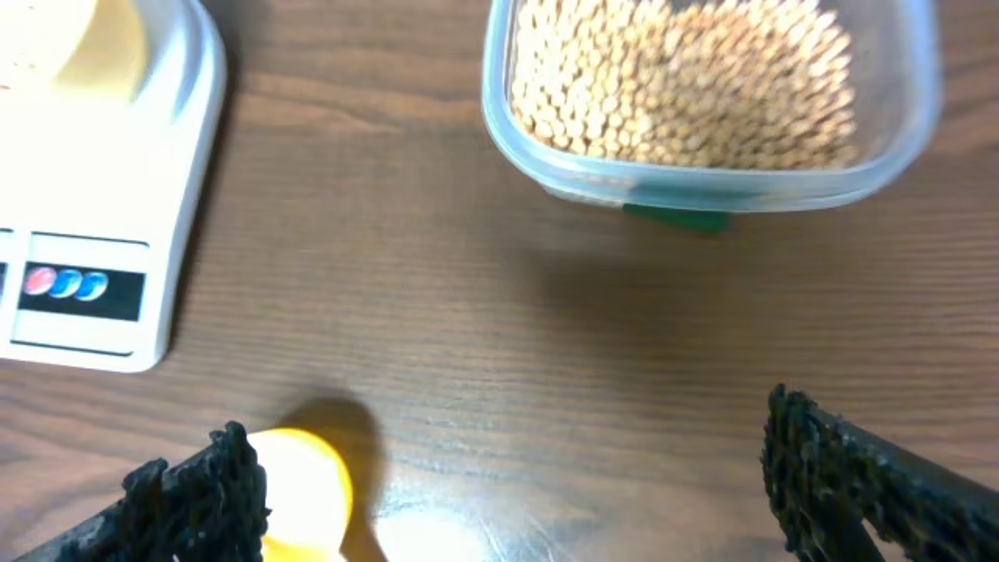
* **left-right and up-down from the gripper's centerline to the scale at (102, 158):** 7.5 inches to the left and 0.9 inches up
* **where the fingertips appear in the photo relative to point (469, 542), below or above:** above
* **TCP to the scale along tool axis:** 6.8 inches
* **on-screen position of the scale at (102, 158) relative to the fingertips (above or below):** above
